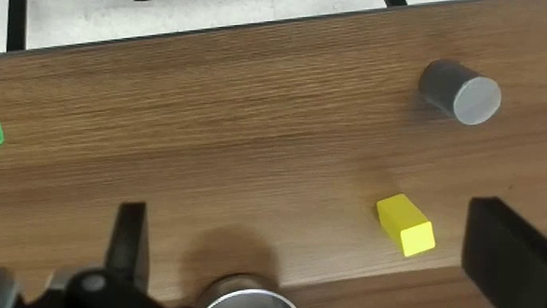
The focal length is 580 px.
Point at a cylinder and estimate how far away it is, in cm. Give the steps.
Location: (461, 92)
Endpoints: (423, 74), (496, 111)
Span in pixels = √((496 − 423)² + (111 − 74)²) = 82 px
True span ≈ 7.4 cm
Depth = focal length × true span / span in pixels = 580 × 7.4 / 82 = 52.3 cm
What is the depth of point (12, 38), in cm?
100.4
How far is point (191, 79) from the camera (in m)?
0.54
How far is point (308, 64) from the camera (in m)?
0.54
